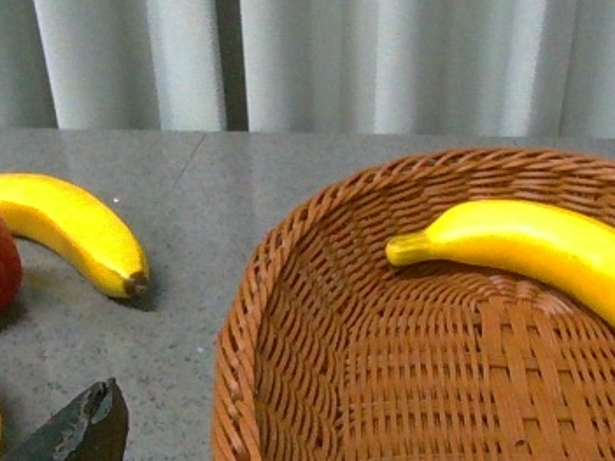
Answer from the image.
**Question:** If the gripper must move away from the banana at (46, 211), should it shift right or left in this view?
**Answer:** Right.

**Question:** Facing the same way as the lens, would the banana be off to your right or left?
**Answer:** Left.

